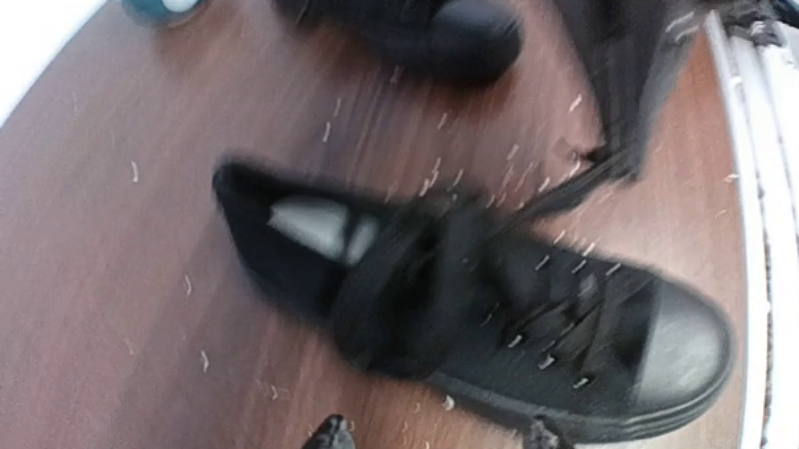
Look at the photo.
Which side of the insole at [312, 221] needs a block so the shoe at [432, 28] can't slide sideways into it, right or left, from the camera's view?
Right.
Suppose the shoe gets towed away from the insole. Which side of the shoe is at the front, left or right?
Right.
